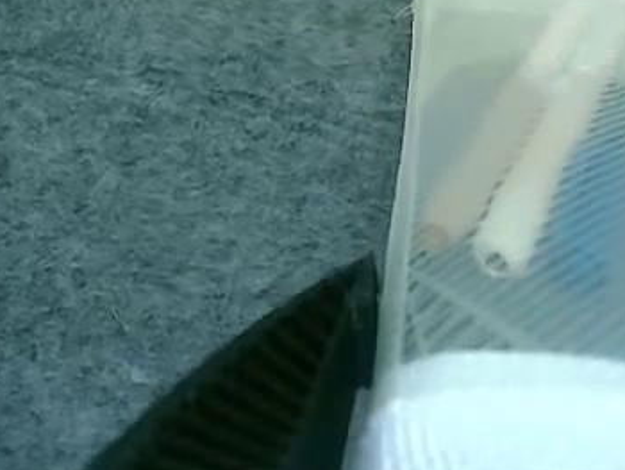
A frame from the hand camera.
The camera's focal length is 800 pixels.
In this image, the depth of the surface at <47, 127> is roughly 0.28 m.
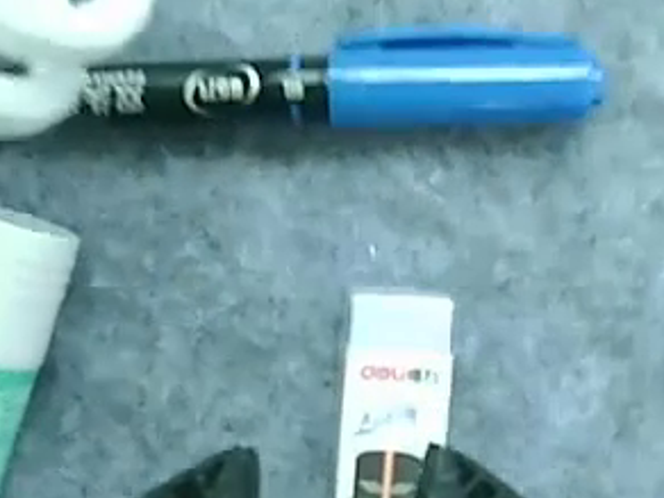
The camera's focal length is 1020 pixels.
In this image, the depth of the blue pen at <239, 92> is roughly 0.15 m.
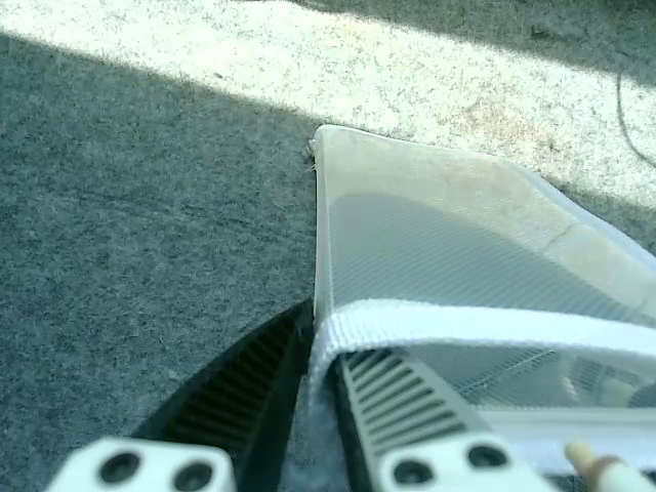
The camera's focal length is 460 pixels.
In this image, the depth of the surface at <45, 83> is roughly 0.29 m.
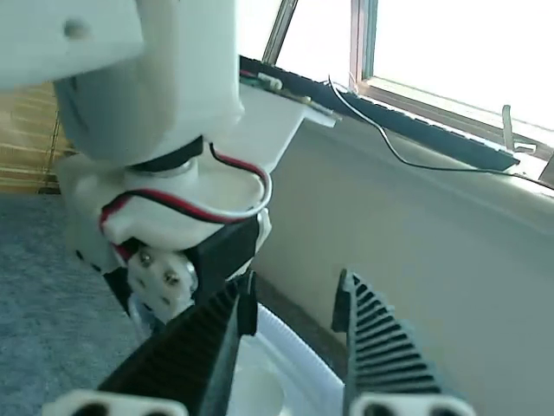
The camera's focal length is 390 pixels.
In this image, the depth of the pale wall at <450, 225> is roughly 0.42 m.
